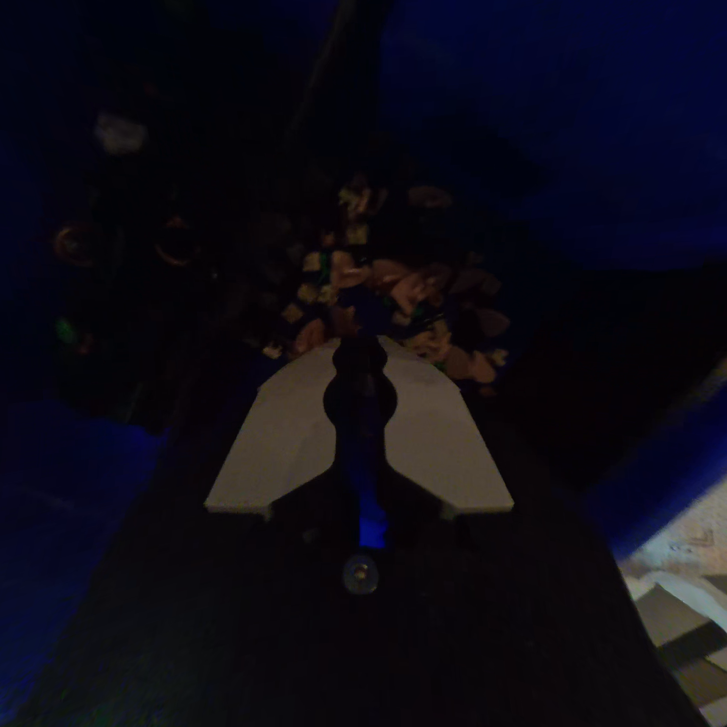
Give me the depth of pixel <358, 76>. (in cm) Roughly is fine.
8 cm

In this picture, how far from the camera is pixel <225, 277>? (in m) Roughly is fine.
0.14 m

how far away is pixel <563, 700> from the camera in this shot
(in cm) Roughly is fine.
4 cm

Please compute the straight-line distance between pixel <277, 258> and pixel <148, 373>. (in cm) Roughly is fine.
9 cm

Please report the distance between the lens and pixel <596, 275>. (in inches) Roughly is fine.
5 in

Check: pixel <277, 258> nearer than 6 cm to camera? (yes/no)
no

